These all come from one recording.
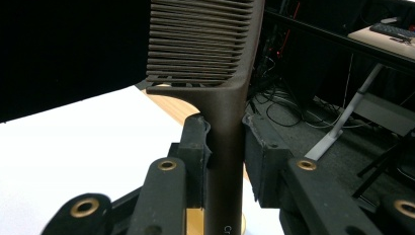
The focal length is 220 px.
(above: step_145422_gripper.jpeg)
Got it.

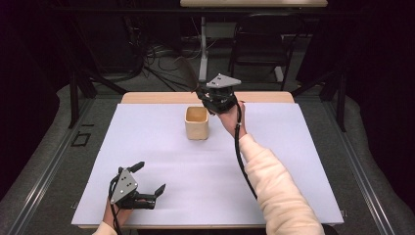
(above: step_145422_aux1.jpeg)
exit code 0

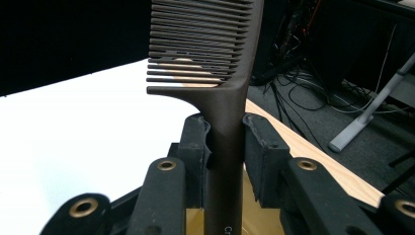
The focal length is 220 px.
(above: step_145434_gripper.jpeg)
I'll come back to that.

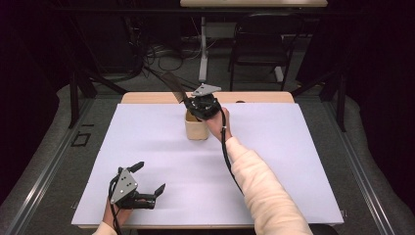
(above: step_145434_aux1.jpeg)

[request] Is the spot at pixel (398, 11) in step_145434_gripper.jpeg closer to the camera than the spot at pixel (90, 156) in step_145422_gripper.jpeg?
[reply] no
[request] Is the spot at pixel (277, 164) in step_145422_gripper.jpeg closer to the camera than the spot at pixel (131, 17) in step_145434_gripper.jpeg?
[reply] yes
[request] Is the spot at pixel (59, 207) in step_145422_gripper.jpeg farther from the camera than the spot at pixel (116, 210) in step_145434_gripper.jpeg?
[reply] yes
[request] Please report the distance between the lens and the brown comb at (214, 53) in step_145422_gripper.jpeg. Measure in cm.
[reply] 9.1 centimeters
